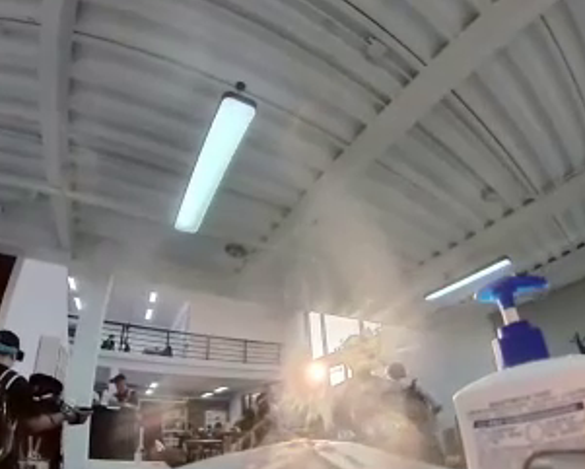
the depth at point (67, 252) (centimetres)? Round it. 255 cm
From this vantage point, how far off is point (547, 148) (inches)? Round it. 76 in
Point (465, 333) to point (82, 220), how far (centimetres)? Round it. 506 cm
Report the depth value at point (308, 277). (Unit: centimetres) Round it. 355 cm
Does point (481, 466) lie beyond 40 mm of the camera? yes
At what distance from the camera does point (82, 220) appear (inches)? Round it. 99 in
